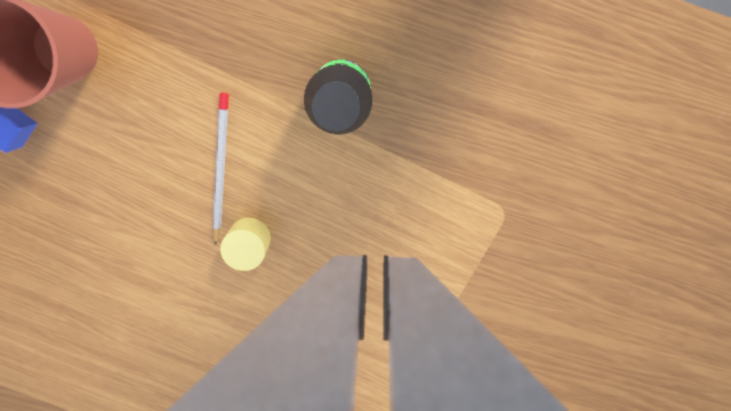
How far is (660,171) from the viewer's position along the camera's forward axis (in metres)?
0.481

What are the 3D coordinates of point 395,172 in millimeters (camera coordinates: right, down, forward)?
(26, -28, 478)

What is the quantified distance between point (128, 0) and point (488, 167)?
0.321 metres

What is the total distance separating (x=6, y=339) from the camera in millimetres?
525

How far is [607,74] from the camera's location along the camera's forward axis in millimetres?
456

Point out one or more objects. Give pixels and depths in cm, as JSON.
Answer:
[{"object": "block", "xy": [14, 129], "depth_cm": 43.9}, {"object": "cylinder", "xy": [246, 244], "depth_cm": 46.4}, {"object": "bottle", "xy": [338, 97], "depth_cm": 34.6}, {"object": "pencil", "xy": [219, 163], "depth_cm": 46.8}, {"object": "cup", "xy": [35, 53], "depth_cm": 44.3}]

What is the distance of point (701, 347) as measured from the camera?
53.4 centimetres

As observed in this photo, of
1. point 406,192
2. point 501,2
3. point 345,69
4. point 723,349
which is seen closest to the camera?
point 345,69

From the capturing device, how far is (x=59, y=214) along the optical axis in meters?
0.488

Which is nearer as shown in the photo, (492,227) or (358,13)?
(358,13)

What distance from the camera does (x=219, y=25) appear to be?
1.451 feet

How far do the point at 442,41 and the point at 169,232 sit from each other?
0.940 ft

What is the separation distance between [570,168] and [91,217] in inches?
16.52

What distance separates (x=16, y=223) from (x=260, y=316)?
0.230 m

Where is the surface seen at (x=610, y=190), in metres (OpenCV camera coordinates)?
(0.214, -0.013, 0.486)

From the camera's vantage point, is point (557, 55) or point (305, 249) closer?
point (557, 55)

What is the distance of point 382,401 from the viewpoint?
1.799 feet

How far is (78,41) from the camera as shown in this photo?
40.6cm
